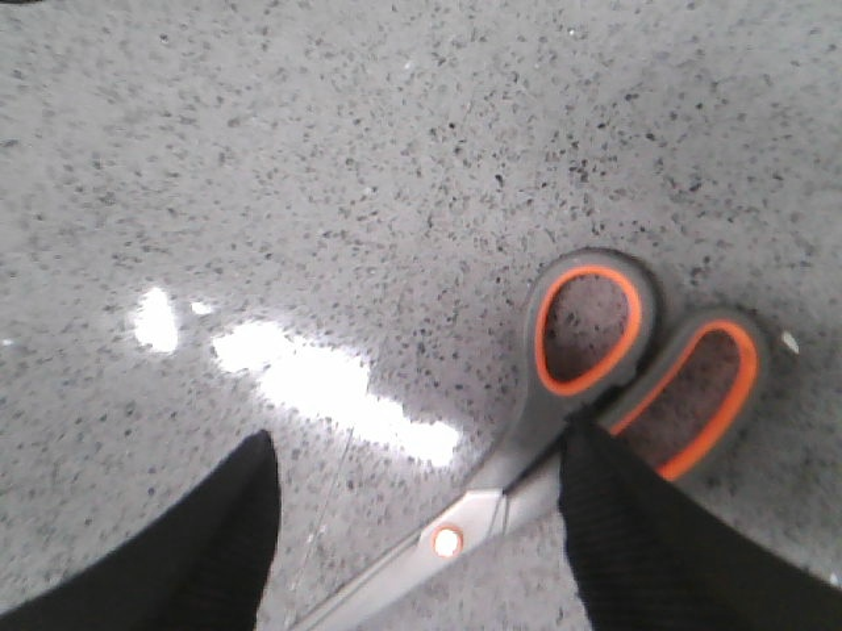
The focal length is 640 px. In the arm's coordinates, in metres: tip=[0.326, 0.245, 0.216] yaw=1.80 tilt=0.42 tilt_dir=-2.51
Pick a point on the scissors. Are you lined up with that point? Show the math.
Scissors: at (513, 489)
Going straight down, the gripper lands at: (479, 399)
Error right in the picture ≈ 0.011 m
Error up in the picture ≈ -0.028 m
Picture right, in the arm's axes = (cos(yaw), sin(yaw)) = (cos(1.80), sin(1.80)) = (-0.227, 0.974)
Picture up, in the arm's axes = (-sin(yaw), cos(yaw)) = (-0.974, -0.227)
Move = error right × picture right + error up × picture up = 0.011 × (-0.227, 0.974) + (-0.028) × (-0.974, -0.227) = (0.025, 0.017) m
Goal = tip + move = (0.326, 0.245) + (0.025, 0.017) = (0.351, 0.262) m
Distance to move = √(0.025² + 0.017²) = 0.030 m
Lined up (within 0.02 m)? 0.030 ≥ 0.02, so no
